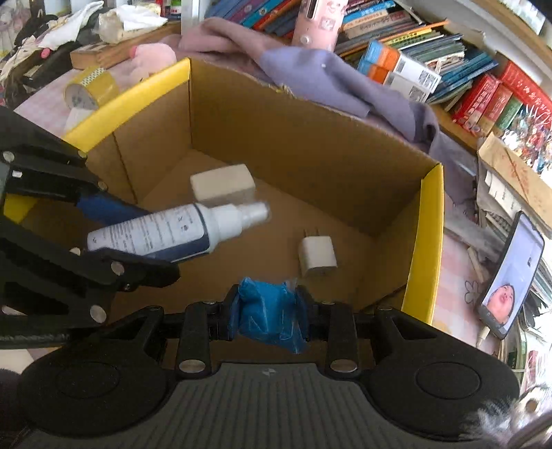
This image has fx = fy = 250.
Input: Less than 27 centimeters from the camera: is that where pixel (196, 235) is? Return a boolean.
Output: true
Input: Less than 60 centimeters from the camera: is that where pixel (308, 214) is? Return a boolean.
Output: true
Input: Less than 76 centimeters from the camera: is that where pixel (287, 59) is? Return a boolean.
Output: true
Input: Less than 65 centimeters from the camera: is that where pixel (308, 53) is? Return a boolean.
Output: true
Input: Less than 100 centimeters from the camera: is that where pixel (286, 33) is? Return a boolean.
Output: true
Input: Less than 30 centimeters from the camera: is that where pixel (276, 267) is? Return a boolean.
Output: true
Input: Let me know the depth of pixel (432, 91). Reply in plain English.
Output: From the lens, pixel (432, 91) is about 35.5 centimeters away.
